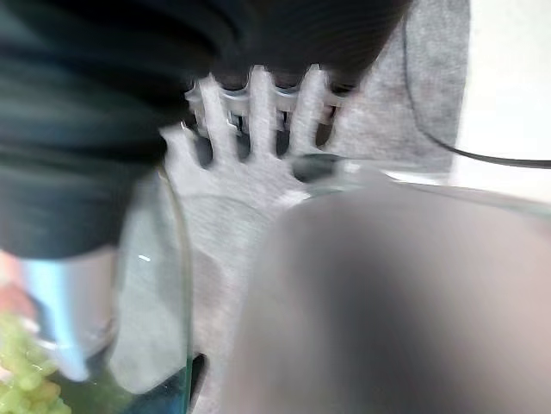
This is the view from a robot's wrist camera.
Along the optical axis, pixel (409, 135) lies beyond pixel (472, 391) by 44.7 centimeters.
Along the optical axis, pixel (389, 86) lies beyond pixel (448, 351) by 42.4 centimeters.
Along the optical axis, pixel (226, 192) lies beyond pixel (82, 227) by 60.5 centimeters.
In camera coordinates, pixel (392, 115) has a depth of 56.8 centimeters.
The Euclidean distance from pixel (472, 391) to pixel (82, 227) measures 16.5 centimeters.
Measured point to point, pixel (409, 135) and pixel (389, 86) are 10.8 centimeters apart.
